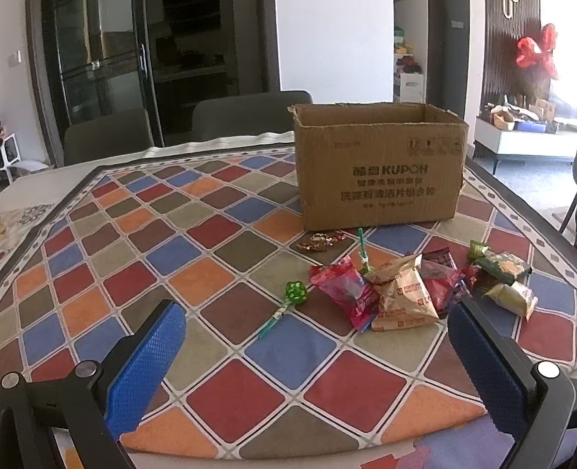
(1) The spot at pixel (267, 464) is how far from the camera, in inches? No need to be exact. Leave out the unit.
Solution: 8
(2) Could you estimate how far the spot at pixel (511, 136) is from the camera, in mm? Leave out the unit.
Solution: 1938
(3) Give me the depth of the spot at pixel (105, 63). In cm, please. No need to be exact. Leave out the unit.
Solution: 144
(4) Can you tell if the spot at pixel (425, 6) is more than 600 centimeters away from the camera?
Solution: no
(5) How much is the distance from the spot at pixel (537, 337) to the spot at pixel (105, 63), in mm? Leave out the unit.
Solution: 2108
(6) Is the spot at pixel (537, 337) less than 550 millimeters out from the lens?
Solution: yes
